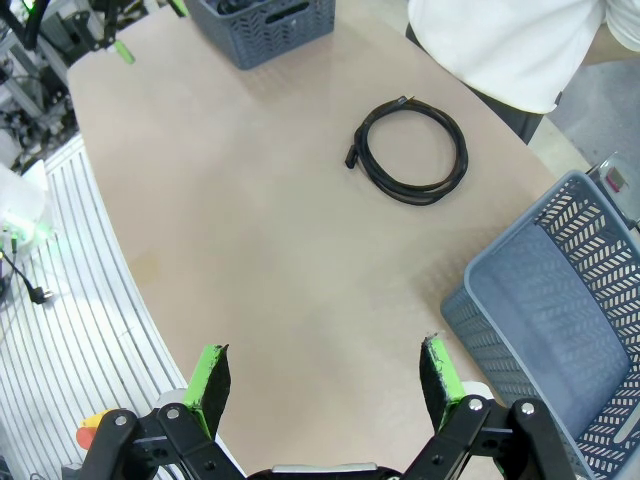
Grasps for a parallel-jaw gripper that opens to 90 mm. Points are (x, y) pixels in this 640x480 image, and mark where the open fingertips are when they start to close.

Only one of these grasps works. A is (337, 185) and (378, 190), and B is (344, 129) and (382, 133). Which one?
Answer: B

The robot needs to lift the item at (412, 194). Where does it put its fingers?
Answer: [[447, 160], [472, 168]]

